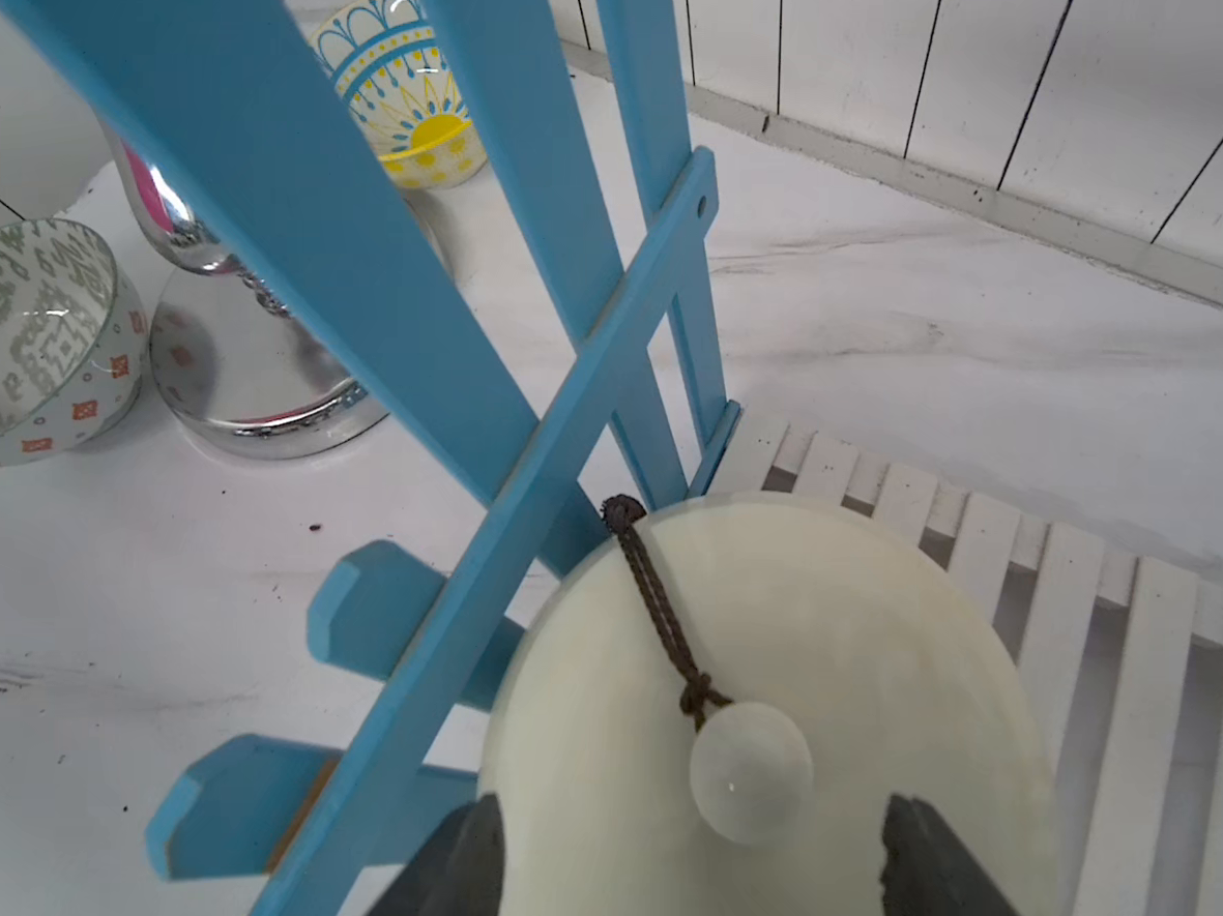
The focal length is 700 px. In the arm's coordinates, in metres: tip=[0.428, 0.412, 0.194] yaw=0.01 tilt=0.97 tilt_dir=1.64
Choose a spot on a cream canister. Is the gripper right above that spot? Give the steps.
Cream canister: pixel (799, 618)
Where the gripper would land: (708, 844)
Offset right in the picture ≈ 0.018 m
Offset up in the picture ≈ 0.037 m
Picture right, in the arm's axes = (cos(yaw), sin(yaw)) = (cos(0.01), sin(0.01)) = (1.000, 0.010)
Picture up, in the arm's axes = (-sin(yaw), cos(yaw)) = (-0.010, 1.000)
Move = offset right × picture right + offset up × picture up = 0.018 × (1.000, 0.010) + 0.037 × (-0.010, 1.000) = (0.018, 0.037) m
Target = tip + move = (0.428, 0.412) + (0.018, 0.037) = (0.446, 0.449) m
Distance to move = √(0.018² + 0.037²) = 0.041 m
Lined up (within 0.02 m)? 0.041 ≥ 0.02, so no
